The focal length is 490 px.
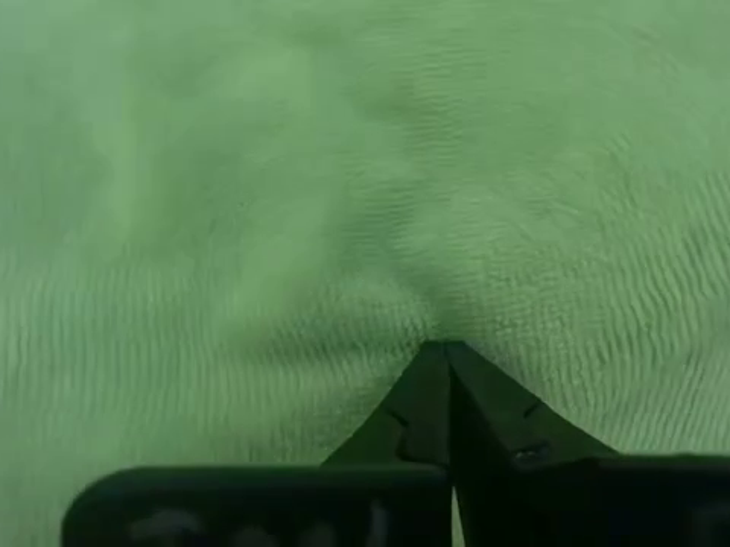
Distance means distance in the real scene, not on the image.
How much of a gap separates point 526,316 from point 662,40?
0.220ft

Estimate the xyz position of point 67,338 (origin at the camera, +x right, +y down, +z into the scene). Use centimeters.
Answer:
(-6.4, 1.4, 10.9)

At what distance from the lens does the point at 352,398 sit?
10.7cm

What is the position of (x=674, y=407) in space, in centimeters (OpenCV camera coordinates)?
(6.8, 2.9, 10.4)

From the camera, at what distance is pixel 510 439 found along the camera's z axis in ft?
0.205

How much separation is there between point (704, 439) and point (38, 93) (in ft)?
0.537

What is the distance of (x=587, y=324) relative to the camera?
4.08 inches

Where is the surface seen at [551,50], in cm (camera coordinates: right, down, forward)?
(4.0, -4.8, 10.5)

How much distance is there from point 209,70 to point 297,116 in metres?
0.022

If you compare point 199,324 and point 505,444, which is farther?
point 199,324

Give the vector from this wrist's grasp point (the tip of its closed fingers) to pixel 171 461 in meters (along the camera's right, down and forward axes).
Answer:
(-0.058, 0.022, 0.000)

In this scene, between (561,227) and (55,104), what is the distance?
113mm

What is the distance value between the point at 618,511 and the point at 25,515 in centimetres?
12.5

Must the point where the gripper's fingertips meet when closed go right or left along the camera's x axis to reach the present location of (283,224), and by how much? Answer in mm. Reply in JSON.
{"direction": "left", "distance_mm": 34}

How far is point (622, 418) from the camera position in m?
0.104

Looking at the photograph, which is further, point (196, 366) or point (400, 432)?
point (196, 366)

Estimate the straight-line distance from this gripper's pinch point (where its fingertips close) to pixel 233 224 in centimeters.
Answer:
5.4

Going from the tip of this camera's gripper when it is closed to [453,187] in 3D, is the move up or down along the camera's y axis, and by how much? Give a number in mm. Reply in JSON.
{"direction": "up", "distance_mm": 38}

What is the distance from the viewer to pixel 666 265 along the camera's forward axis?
10.3cm

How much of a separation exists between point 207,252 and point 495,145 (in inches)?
2.62

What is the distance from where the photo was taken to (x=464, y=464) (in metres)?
0.081

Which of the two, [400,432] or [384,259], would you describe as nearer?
[400,432]

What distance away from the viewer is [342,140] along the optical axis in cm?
10.6

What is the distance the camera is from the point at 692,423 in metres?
0.104

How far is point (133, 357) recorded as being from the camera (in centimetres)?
10.9
